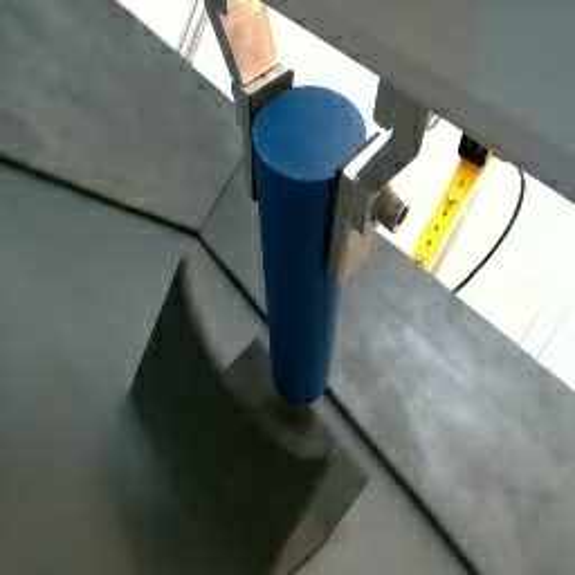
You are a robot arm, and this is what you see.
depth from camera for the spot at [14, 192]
Approx. 0.315 m.
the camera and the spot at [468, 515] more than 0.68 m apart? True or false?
False.
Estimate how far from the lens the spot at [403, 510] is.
Approx. 0.309 m.
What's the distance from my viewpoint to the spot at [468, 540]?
Approx. 0.307 m.
